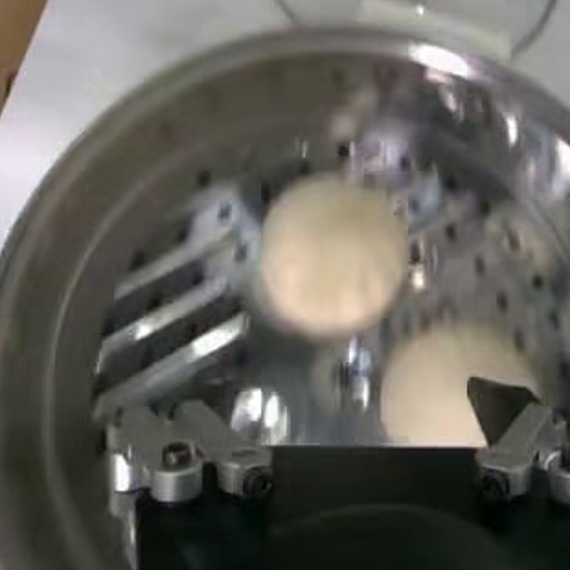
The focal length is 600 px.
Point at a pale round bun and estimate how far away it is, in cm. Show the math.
Position in the image: (333, 228)
Endpoints: (333, 175), (333, 335)
Span in pixels = 335 - 175 = 160 px
Actual span ≈ 7.7 cm
Distance = focal length * actual span / span in pixels = 600 * 7.7 / 160 = 28.9 cm
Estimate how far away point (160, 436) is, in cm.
16.2
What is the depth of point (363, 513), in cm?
13.5
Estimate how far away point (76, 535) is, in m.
0.255
